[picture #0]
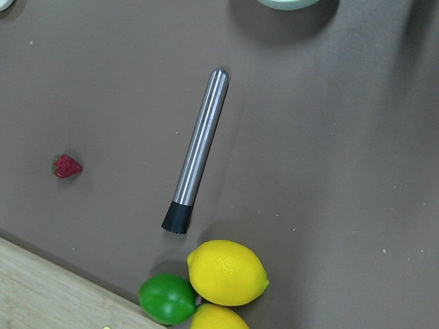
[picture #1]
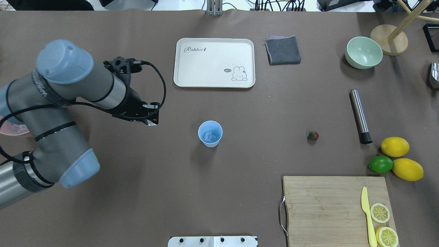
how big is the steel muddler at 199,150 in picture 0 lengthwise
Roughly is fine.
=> 21cm
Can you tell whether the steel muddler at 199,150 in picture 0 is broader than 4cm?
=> no
